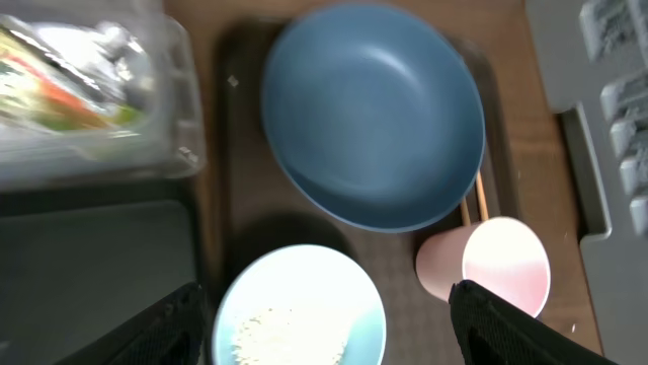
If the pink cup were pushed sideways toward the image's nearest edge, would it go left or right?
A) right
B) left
A
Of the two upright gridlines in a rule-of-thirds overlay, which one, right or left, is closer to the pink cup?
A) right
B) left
A
